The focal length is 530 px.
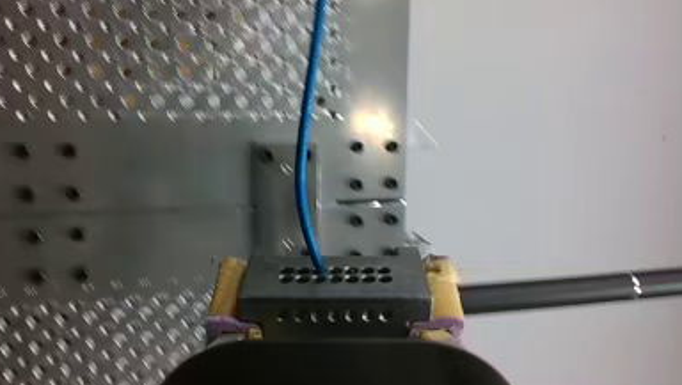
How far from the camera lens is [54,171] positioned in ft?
1.24

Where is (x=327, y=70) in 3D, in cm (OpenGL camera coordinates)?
(-1.0, 9.4, -41.1)

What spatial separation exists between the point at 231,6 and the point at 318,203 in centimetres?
16.0

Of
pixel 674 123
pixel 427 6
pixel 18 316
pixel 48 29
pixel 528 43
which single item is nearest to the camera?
pixel 48 29

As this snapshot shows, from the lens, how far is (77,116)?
1.232 feet

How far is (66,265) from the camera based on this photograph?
0.39 metres

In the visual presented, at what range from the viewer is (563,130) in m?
0.49

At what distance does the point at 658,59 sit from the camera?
502 millimetres

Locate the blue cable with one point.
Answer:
[304, 139]

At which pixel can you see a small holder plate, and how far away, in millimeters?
(272, 192), 411 millimeters

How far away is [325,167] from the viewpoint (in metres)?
0.42

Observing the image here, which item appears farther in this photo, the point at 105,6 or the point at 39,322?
the point at 39,322

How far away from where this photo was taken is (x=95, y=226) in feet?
1.28

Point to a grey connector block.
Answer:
[334, 286]

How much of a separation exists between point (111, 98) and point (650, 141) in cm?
47.8

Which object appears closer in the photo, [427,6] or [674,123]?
[427,6]

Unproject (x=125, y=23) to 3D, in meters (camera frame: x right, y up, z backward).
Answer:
(-0.150, 0.118, -0.373)

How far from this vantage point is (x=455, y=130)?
0.47 metres

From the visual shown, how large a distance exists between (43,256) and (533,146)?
414mm

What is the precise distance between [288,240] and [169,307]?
0.11m
